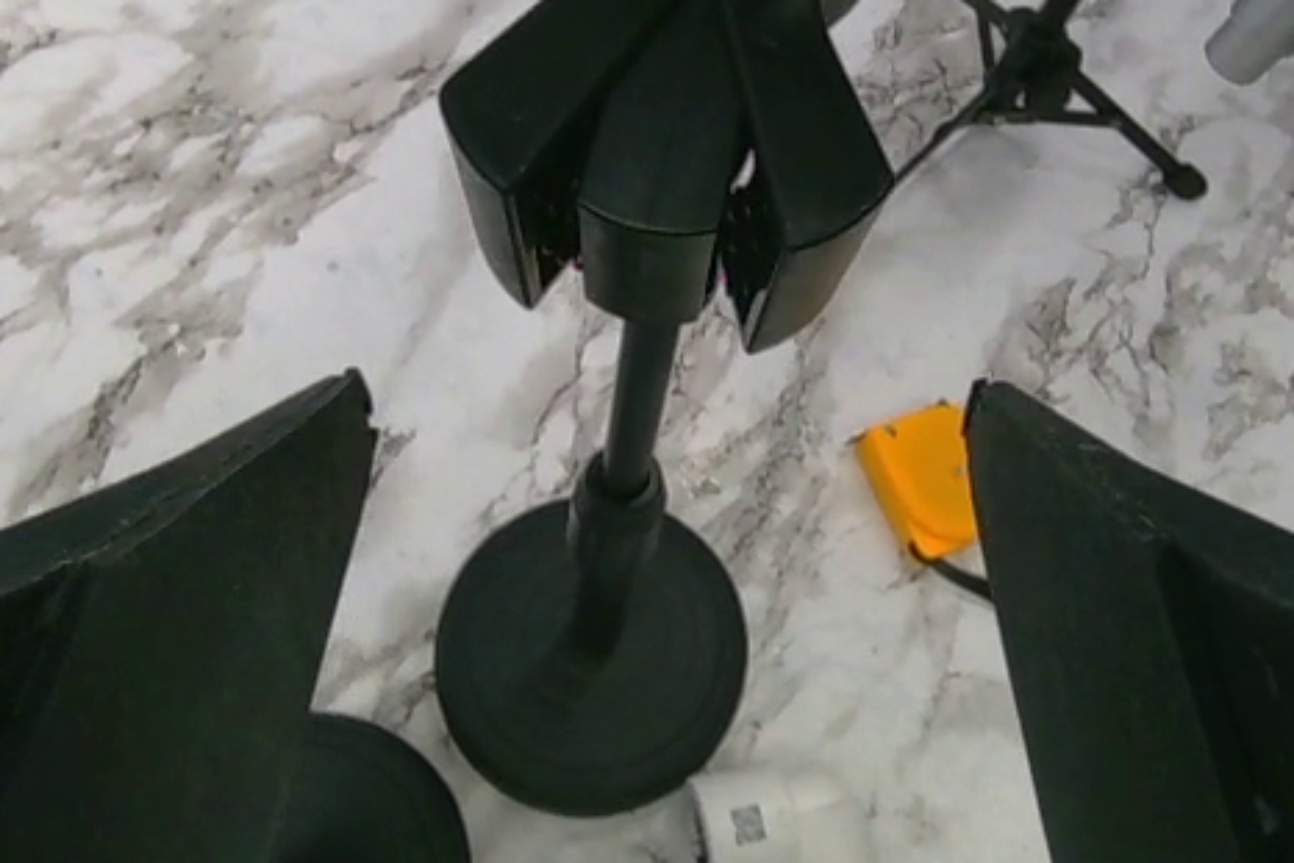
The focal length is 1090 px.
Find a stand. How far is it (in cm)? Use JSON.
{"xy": [590, 697], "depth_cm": 36.7}
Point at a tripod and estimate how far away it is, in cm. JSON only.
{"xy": [1034, 73], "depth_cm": 49.4}
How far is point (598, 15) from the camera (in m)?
0.124
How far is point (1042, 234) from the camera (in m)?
0.526
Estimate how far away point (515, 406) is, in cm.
43.3
